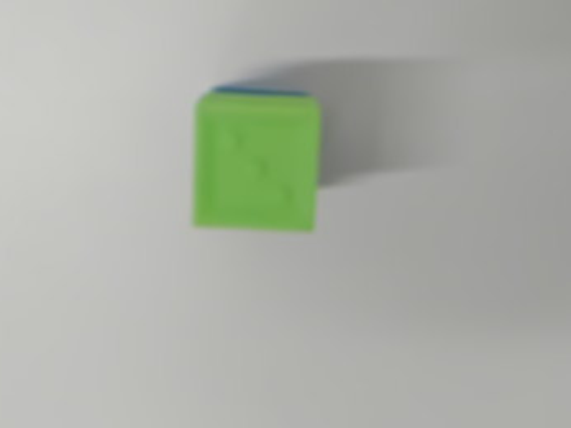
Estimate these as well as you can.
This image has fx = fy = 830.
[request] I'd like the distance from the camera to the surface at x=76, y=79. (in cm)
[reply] about 45.2 cm
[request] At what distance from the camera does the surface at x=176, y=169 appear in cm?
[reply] about 46.4 cm
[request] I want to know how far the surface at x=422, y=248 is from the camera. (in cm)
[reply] about 47.8 cm
